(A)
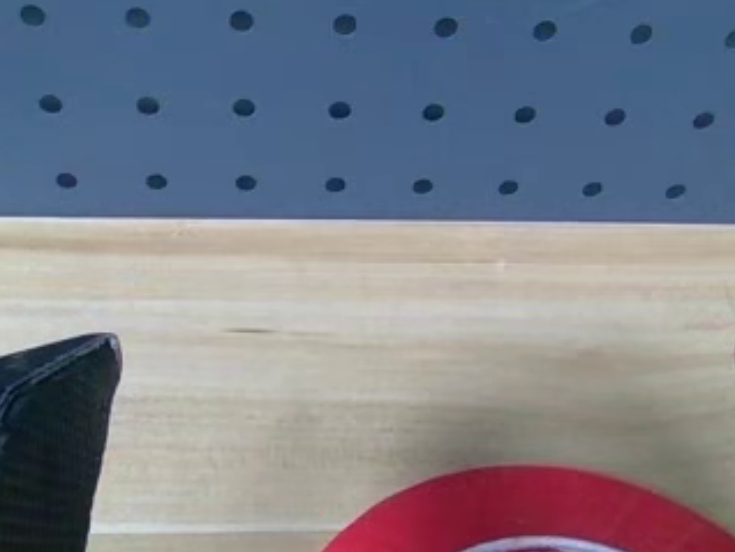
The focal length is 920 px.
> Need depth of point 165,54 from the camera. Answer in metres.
~0.217m
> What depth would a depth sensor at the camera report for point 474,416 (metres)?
~0.208m
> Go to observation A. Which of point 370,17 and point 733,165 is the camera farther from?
point 733,165
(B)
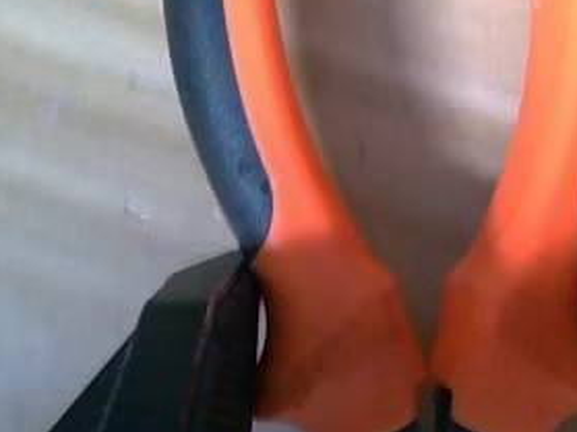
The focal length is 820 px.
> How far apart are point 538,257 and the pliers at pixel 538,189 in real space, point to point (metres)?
~0.007m
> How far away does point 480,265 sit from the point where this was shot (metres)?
~0.089m
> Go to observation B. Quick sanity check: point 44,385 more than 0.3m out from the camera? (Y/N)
N
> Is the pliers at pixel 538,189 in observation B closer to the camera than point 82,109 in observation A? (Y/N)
Y
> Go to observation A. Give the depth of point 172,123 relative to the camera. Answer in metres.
~0.231m
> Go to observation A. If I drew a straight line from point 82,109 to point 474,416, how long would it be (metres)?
~0.121m
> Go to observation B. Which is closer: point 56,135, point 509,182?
point 509,182
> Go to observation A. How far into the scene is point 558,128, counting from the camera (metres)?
~0.245m
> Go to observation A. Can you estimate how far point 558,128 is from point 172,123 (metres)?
~0.100m
